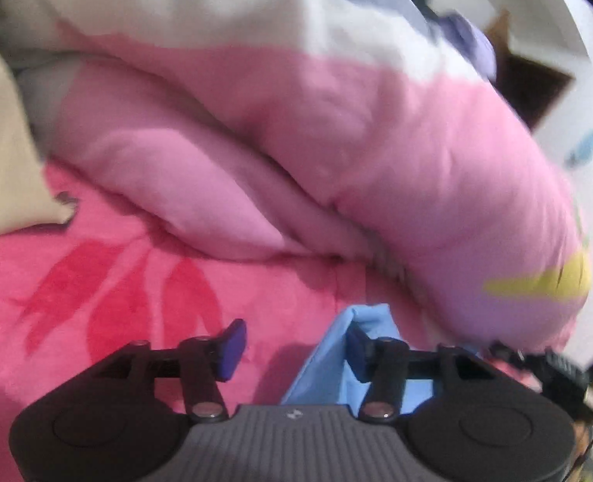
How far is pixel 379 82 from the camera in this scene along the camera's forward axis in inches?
6.14

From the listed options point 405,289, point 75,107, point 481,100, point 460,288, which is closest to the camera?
point 75,107

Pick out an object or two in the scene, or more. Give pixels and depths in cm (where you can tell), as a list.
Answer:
- pink blanket (116,271): 13.4 cm
- big pink quilt (330,147): 17.9 cm
- blue cloth (330,364)

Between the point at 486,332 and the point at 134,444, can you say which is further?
the point at 486,332

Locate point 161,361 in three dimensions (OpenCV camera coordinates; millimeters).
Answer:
(-44, 39, 81)

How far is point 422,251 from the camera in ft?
0.774

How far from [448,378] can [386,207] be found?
6.23 inches

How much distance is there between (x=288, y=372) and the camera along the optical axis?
161mm

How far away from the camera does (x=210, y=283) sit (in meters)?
0.173

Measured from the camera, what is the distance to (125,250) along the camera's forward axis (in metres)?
0.145

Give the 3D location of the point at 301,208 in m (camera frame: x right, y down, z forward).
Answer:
(0.004, -0.024, 0.210)

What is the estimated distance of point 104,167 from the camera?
0.491ft

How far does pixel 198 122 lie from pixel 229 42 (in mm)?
57

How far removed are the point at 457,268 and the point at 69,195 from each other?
298mm

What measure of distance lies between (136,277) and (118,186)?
63 mm

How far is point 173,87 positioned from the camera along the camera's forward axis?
5.98 inches

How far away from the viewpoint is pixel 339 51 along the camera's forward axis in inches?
5.53

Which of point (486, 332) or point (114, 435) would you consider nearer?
point (114, 435)
